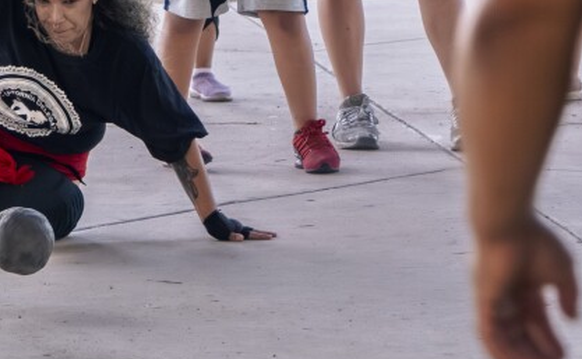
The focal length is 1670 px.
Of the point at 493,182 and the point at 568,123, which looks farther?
the point at 568,123

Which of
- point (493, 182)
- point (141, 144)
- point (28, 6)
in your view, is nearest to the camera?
point (493, 182)

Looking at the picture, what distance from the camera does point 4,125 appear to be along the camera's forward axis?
4704mm

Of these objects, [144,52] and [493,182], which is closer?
[493,182]

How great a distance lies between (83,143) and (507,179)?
3570mm

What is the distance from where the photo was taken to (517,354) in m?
1.45

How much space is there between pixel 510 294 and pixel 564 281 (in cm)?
6

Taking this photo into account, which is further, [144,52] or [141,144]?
[141,144]

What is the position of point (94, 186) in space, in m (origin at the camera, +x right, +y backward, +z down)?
(-0.64, -5.42, 0.02)

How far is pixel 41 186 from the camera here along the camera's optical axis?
4688mm

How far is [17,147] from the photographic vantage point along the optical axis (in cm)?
478

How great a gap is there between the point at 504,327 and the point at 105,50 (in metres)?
3.29

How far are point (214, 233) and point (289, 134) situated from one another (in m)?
1.43

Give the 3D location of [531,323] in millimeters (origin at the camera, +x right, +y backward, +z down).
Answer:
(206, -1433, 123)

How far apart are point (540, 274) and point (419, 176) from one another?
13.2ft

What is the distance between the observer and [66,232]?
4.76 metres

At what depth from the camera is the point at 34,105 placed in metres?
4.63

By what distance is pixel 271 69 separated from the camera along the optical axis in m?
7.36

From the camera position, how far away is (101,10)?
4.64m

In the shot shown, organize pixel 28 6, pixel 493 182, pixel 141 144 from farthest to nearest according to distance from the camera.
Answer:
pixel 141 144
pixel 28 6
pixel 493 182

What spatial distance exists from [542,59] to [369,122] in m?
4.60

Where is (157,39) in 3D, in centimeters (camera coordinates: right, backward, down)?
(-46, -571, -47)

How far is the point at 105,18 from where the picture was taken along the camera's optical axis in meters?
4.64
